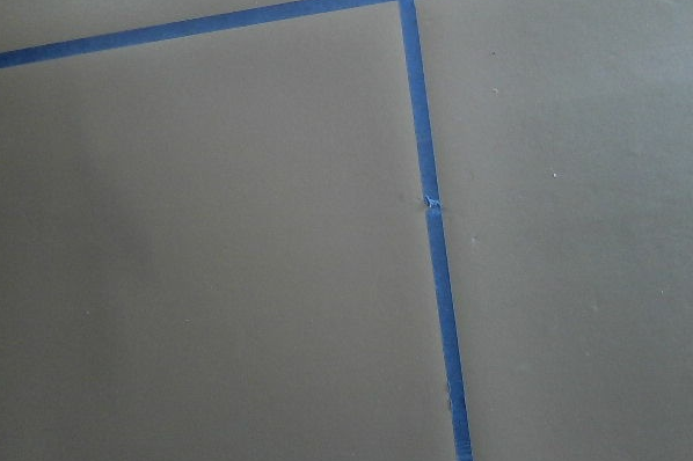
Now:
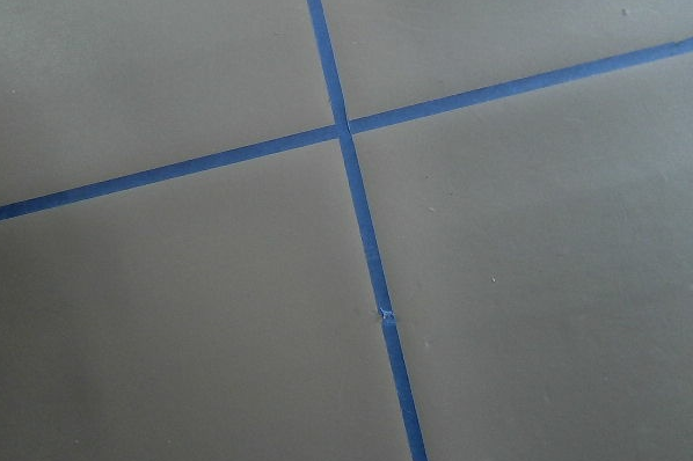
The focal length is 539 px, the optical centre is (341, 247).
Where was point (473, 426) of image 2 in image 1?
[513, 330]
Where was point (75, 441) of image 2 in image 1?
[87, 312]
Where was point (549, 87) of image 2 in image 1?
out of view
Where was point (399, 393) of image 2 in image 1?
[437, 288]
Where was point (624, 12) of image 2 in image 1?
out of view
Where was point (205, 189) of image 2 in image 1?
[244, 47]
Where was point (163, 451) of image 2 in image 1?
[180, 329]
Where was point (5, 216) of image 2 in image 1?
[20, 61]
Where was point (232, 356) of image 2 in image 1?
[260, 234]
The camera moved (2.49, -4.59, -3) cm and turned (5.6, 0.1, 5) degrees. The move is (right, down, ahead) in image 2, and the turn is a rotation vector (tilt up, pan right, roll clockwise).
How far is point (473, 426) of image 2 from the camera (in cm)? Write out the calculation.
In image 1: (513, 330)
Lens distortion: small
With the camera's turn undone = (513, 330) rotated by (-5.6, -0.1, -5) degrees = (524, 369)
Shift in y = 369 - 426 = -57 px
Pixels from centre = 369 - 247 = 122 px
Depth = (focal length * move down - pixels from centre * move ahead) / shift = (539 * (-4.59) - 122 * (-3)) / (-57) = (-2474.01 - (-366)) / (-57) = -2108.01 / (-57) = 37.0 cm
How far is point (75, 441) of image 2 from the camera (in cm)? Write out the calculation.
In image 1: (87, 312)
Lens distortion: small
With the camera's turn undone = (87, 312) rotated by (-5.6, -0.1, -5) degrees = (90, 389)
Shift in y = 389 - 441 = -52 px
Pixels from centre = 389 - 247 = 142 px
Depth = (focal length * move down - pixels from centre * move ahead) / shift = (539 * (-4.59) - 142 * (-3)) / (-52) = (-2474.01 - (-426)) / (-52) = -2048.01 / (-52) = 39.4 cm
